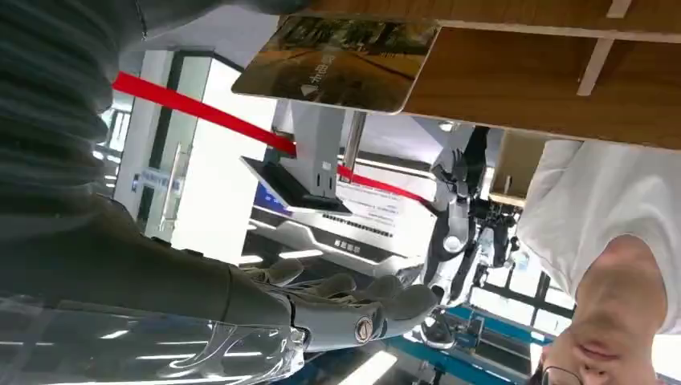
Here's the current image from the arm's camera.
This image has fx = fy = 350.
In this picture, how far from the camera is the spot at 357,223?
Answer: Approx. 7.91 m.
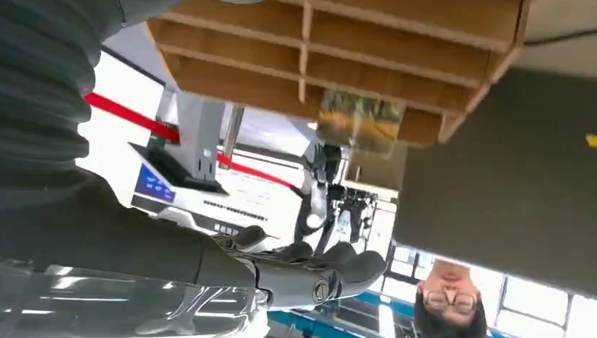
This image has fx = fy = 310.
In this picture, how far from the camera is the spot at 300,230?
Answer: Approx. 1.99 m.
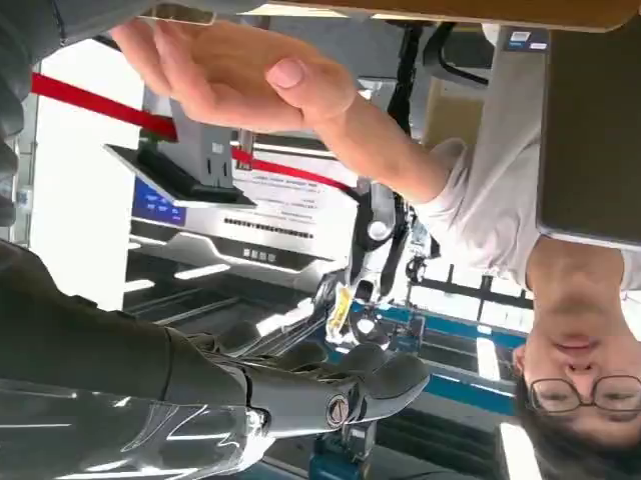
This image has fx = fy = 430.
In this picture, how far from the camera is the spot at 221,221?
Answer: Approx. 8.28 m.
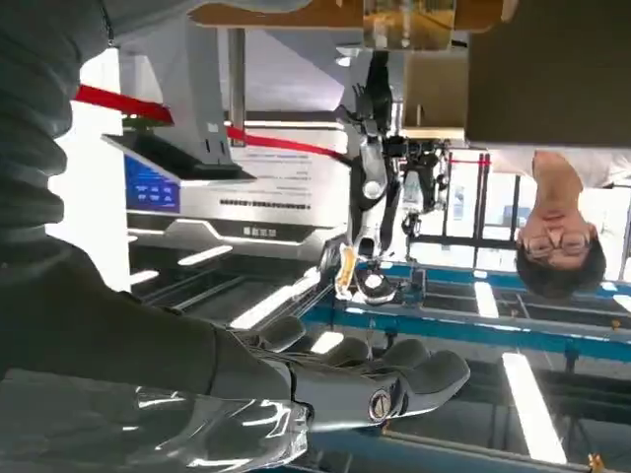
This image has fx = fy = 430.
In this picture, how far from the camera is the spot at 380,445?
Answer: Approx. 2.47 m.
